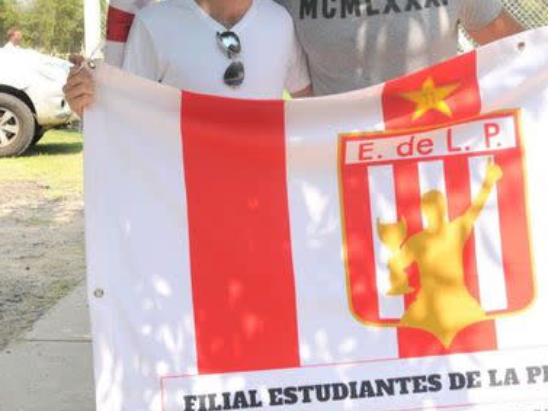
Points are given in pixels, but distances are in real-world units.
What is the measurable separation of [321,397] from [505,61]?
113 centimetres

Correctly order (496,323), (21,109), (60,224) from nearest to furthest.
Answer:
1. (496,323)
2. (60,224)
3. (21,109)

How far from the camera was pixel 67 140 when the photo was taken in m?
16.2

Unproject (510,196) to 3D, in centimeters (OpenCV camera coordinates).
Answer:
(69, -2, 280)

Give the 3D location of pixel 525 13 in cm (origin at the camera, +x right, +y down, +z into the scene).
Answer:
(277, -211, 1045)

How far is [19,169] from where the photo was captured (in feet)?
40.7

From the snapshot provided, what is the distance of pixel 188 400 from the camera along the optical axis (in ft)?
9.19

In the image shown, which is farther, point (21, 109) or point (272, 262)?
point (21, 109)

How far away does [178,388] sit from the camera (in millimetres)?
2803

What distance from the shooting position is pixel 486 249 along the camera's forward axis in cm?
280

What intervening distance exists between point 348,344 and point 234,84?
85 centimetres

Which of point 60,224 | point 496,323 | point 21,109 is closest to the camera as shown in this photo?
point 496,323

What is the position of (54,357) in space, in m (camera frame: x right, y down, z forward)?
(-1.13, 0.79, 5.18)

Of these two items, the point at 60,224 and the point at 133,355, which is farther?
the point at 60,224

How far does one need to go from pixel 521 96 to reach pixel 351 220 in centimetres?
63

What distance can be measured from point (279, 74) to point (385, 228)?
612 mm

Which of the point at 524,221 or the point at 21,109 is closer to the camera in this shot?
the point at 524,221

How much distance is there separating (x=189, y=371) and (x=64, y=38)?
175ft

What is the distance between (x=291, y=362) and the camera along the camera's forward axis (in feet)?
9.15

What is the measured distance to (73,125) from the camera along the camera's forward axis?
16203mm

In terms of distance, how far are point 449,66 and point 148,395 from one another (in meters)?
1.29

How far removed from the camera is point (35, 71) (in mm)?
13155

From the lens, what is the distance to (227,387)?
279 centimetres
